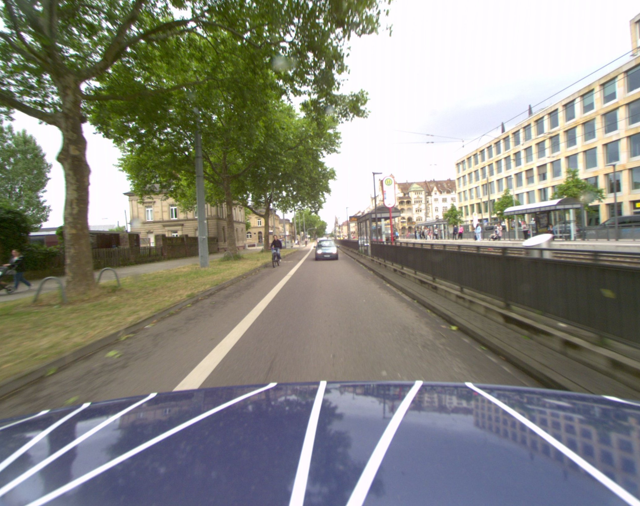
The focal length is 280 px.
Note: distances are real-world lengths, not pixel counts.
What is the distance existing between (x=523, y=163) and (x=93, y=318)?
199 feet

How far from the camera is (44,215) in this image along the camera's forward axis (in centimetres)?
2641

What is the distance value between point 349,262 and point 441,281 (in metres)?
12.0

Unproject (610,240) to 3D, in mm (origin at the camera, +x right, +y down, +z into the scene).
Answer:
(18020, -787, 17286)

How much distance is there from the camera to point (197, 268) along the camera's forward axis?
18.1 meters

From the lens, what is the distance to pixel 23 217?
1457cm

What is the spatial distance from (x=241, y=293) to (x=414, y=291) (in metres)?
5.28

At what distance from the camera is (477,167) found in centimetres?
6264

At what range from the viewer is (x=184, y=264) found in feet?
74.2

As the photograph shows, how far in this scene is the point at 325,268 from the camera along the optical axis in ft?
49.7

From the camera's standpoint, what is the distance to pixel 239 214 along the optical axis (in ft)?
174

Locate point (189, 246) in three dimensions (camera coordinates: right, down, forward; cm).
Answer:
(-1494, -81, 3251)

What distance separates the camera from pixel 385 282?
9.88 m

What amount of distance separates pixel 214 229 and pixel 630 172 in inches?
2080

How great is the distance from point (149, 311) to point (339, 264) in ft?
37.1

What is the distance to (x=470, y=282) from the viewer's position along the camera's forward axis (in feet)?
17.4

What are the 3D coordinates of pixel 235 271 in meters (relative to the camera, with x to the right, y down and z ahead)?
(-4.25, 0.94, 14.33)

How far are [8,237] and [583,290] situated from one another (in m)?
20.9

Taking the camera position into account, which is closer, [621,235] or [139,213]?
[621,235]

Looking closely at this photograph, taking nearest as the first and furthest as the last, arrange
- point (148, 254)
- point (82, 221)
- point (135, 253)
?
point (82, 221) < point (135, 253) < point (148, 254)

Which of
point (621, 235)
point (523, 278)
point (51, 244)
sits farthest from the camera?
point (51, 244)

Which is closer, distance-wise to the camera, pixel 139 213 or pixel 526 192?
pixel 139 213

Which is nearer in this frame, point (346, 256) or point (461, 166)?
point (346, 256)
